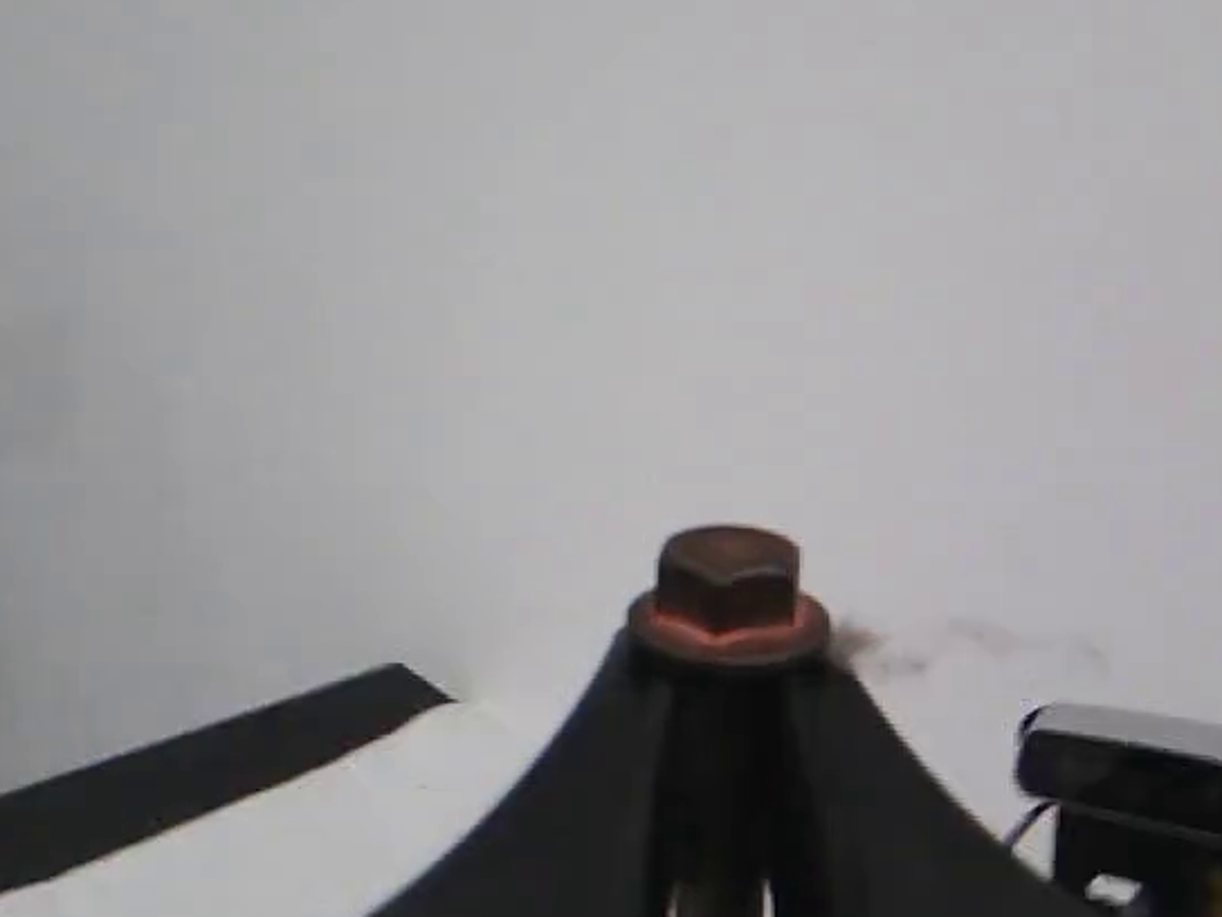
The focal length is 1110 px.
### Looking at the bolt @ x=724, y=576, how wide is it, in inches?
0.5 in.

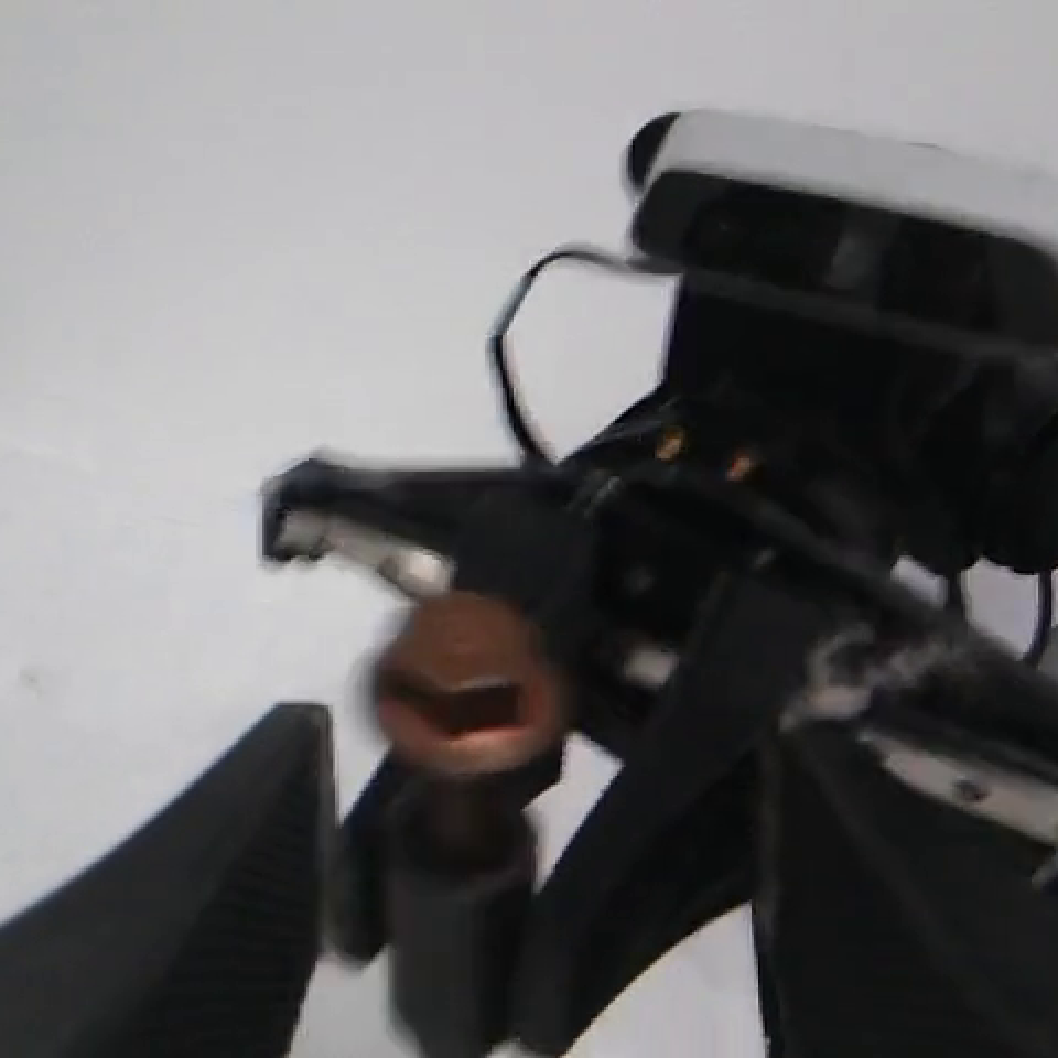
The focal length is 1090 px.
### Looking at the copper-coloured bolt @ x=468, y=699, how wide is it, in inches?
0.6 in.

